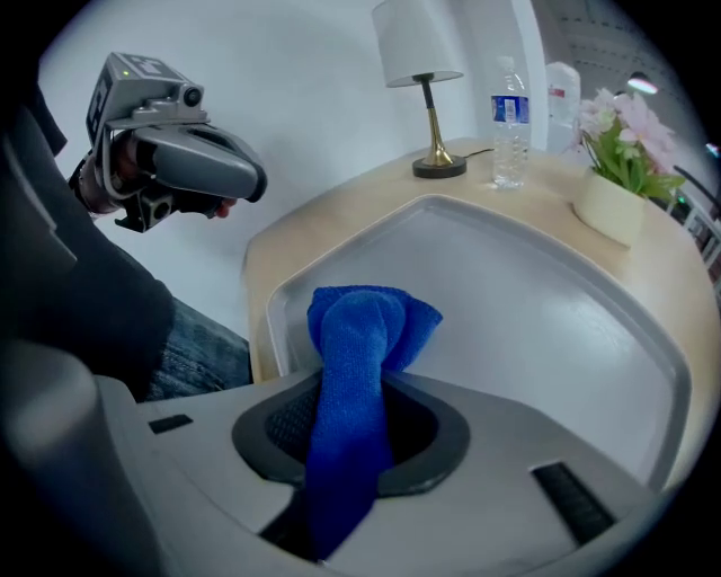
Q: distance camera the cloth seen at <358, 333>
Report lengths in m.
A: 0.098m
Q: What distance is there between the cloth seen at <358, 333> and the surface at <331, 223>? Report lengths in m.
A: 0.268m
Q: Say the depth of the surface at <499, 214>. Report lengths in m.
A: 0.144m
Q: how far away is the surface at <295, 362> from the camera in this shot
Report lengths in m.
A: 0.137m
